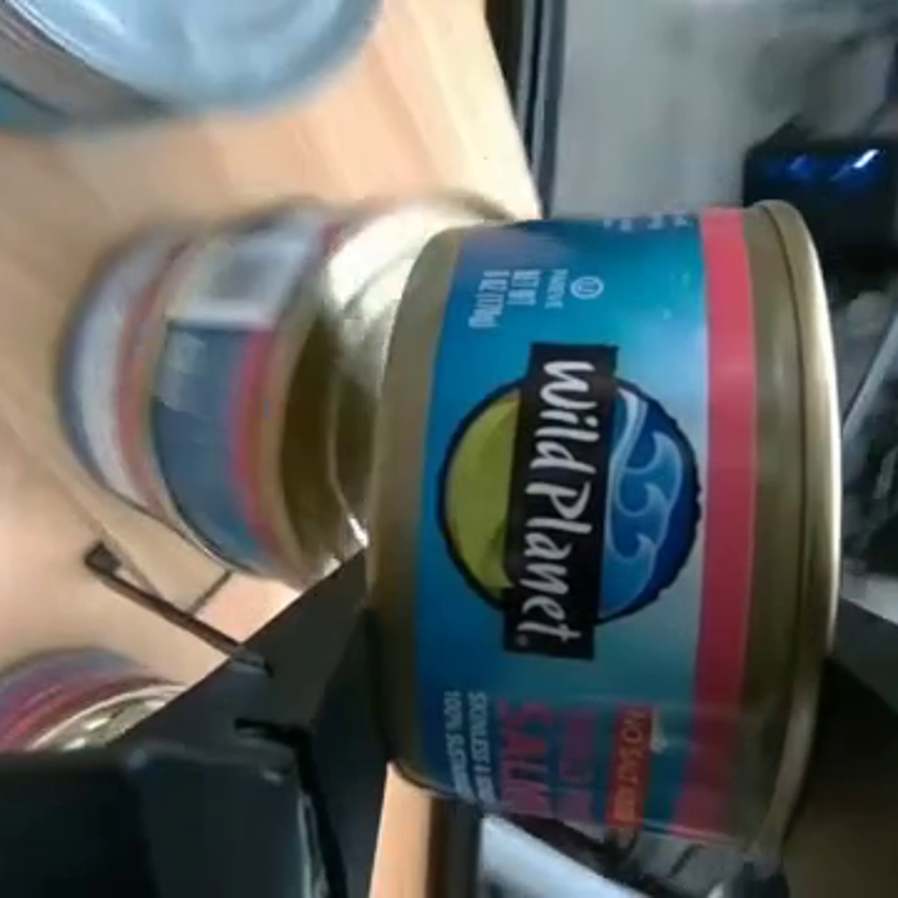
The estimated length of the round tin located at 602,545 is 70 mm.
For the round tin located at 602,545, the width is 47 mm.
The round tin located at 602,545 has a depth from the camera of 80 mm.
